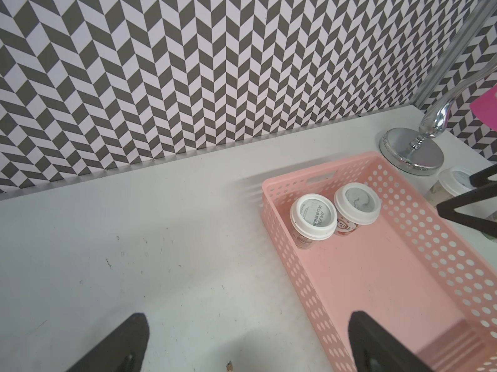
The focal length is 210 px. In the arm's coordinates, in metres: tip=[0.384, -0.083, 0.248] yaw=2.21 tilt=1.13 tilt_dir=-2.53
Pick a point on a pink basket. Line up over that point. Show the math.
Pink basket: pixel (404, 271)
Spot straight below the gripper: (225, 352)
Offset right in the picture ≈ 0.308 m
Offset up in the picture ≈ 0.111 m
Picture right, in the arm's axes = (cos(yaw), sin(yaw)) = (cos(2.21), sin(2.21)) = (-0.597, 0.803)
Picture up, in the arm's axes = (-sin(yaw), cos(yaw)) = (-0.803, -0.597)
Move = offset right × picture right + offset up × picture up = 0.308 × (-0.597, 0.803) + 0.111 × (-0.803, -0.597) = (-0.273, 0.181) m
New position = tip + move = (0.384, -0.083) + (-0.273, 0.181) = (0.111, 0.098) m
Length of the move = √((-0.273)² + 0.181²) = 0.328 m
Lined up to begin with (within 0.02 m)? 0.328 ≥ 0.02, so no
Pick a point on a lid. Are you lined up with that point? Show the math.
Lid: pixel (358, 202)
Spot straight below the gripper: (225, 352)
Offset right in the picture ≈ 0.219 m
Offset up in the picture ≈ 0.194 m
Picture right, in the arm's axes = (cos(yaw), sin(yaw)) = (cos(2.21), sin(2.21)) = (-0.597, 0.803)
Picture up, in the arm's axes = (-sin(yaw), cos(yaw)) = (-0.803, -0.597)
Move = offset right × picture right + offset up × picture up = 0.219 × (-0.597, 0.803) + 0.194 × (-0.803, -0.597) = (-0.287, 0.060) m
New position = tip + move = (0.384, -0.083) + (-0.287, 0.060) = (0.097, -0.023) m
Length of the move = √((-0.287)² + 0.060²) = 0.293 m
Lined up (within 0.02 m)? 0.293 ≥ 0.02, so no
